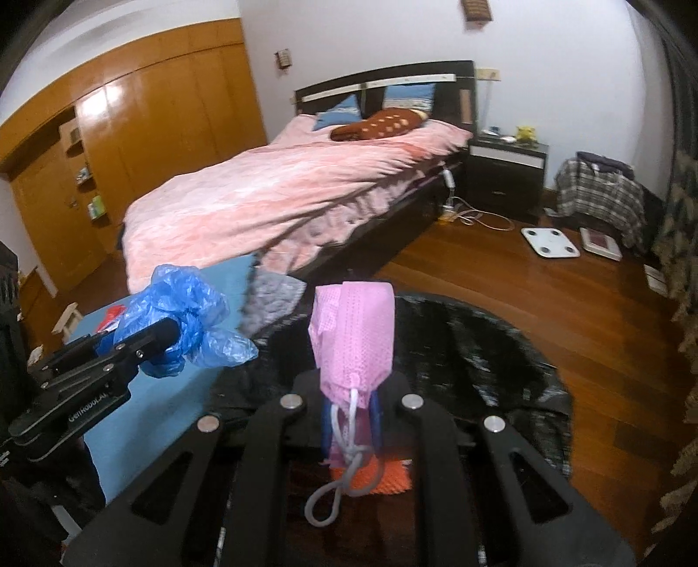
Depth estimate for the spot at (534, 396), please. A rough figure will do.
188 millimetres
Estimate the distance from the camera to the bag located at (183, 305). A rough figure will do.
159 millimetres
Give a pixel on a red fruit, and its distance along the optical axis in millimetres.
The camera can't see the red fruit from here.
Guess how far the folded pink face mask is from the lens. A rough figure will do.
109 millimetres
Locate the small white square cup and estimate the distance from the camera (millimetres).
I can't tell, because I don't see any small white square cup.
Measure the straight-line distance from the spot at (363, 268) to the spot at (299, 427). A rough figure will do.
1064 millimetres
